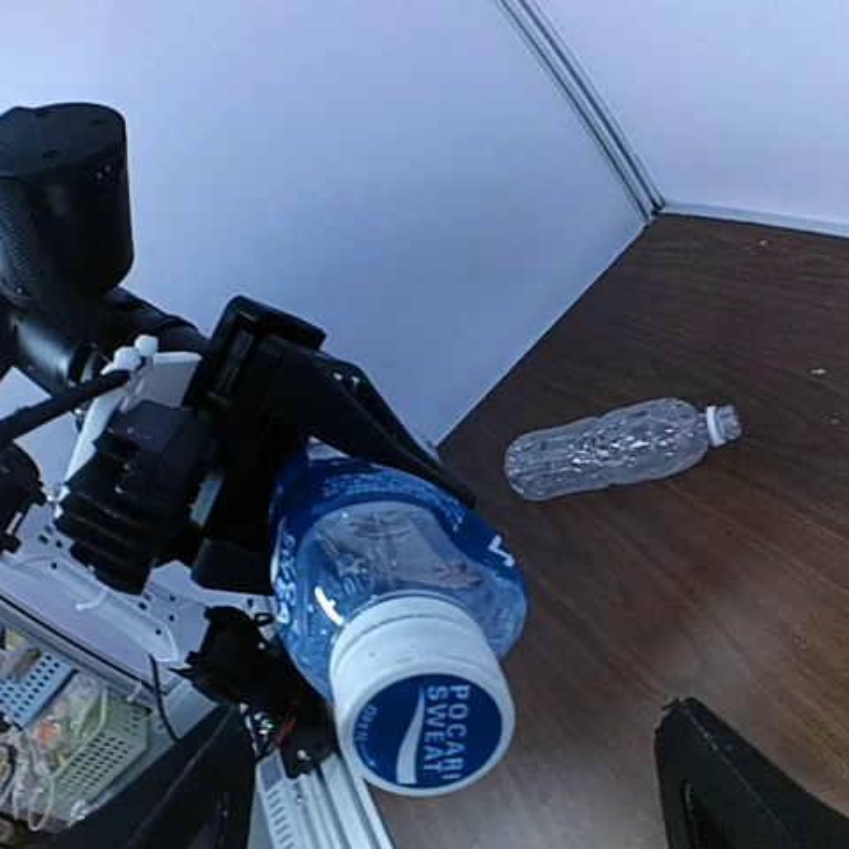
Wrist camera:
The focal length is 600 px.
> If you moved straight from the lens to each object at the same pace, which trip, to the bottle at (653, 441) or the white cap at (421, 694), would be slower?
the bottle
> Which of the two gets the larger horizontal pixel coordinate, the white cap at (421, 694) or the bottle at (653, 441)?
the bottle
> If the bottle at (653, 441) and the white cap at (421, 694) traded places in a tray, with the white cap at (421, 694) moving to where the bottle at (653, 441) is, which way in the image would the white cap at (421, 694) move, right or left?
right
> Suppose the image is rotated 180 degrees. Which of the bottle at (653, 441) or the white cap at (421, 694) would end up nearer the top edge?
the white cap
